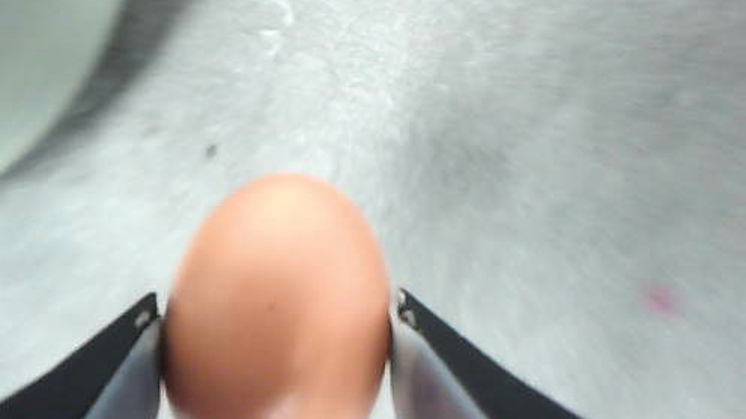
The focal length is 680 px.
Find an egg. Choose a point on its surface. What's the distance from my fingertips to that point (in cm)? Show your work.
Where the fingertips would meet: pixel (276, 310), depth ≈ 13.4 cm
Egg: pixel (275, 320), depth ≈ 10.8 cm
Forward = object depth - fingertip depth = 10.8 - 13.4 = -2.6 cm
Right of the fingertips ≈ 0.0 cm
Down from the fingertips ≈ -0.3 cm
Distance = √(forward² + right² + down²) = √((-2.6)² + 0.0² + (-0.3)²) = 2.6 cm
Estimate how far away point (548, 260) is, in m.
0.229
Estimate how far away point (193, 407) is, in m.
0.113
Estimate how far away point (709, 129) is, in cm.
22.7
